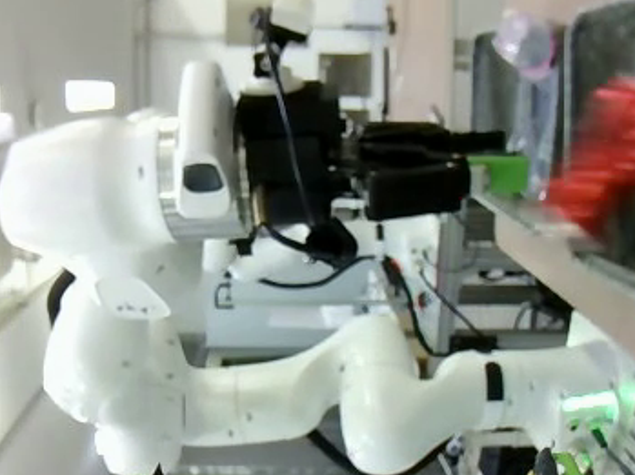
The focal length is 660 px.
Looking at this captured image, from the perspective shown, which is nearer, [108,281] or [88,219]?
[88,219]

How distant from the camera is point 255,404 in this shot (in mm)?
832

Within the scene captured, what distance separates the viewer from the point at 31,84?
3.303 metres

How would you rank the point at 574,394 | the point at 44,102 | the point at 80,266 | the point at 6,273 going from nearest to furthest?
the point at 80,266, the point at 574,394, the point at 6,273, the point at 44,102

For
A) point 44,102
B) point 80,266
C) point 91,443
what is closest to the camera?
point 80,266

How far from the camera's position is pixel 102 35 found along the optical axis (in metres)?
4.454

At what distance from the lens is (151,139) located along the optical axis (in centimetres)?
40.7

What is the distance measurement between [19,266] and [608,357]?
9.485 feet

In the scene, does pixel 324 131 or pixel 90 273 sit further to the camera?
pixel 90 273

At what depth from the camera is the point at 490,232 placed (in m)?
2.001

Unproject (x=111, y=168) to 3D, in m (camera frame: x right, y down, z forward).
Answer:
(-0.129, -0.045, 0.409)

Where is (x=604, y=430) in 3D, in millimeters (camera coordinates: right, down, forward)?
(401, 260, 844)

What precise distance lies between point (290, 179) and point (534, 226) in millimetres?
372

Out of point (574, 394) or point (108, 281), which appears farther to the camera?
point (574, 394)

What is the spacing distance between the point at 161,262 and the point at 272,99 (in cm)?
14.7

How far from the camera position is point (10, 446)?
2.867 m

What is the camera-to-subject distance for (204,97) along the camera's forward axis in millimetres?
364

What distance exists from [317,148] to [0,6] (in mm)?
3121

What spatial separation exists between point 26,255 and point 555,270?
2955 millimetres

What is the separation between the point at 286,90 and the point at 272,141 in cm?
3.4

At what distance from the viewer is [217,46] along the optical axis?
18.437ft

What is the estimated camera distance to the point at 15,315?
2924mm

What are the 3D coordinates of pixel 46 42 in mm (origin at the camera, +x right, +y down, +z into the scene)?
(-1521, -1128, 3490)
